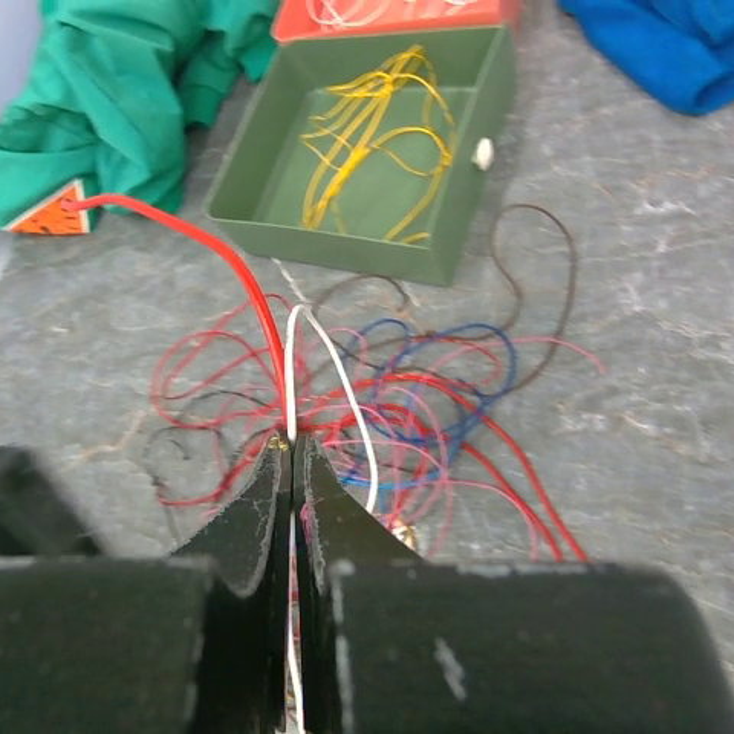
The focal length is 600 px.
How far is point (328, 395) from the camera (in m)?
0.44
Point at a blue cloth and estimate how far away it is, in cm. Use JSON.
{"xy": [698, 54], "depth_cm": 40.2}
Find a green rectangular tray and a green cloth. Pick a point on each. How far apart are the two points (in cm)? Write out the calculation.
Green rectangular tray: pixel (260, 187), depth ≈ 53.0 cm
Green cloth: pixel (127, 72), depth ≈ 50.7 cm
Difference in the image plane ≈ 14.5 cm
Depth difference = 53.0 - 50.7 = 2.3 cm
Straight-line distance = √(difference in the image plane² + depth difference²) = √(14.5² + 2.3²) = 14.7 cm
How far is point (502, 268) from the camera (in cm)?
42.3
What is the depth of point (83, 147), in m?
0.58
